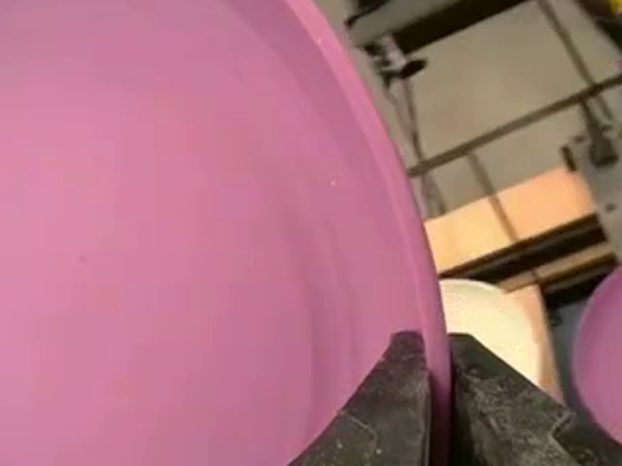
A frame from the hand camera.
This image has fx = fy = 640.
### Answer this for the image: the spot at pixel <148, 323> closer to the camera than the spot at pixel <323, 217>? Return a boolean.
false

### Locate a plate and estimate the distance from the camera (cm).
<81, 240>, 15.5 centimeters

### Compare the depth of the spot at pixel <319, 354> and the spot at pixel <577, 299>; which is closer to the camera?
spot at pixel <319, 354>

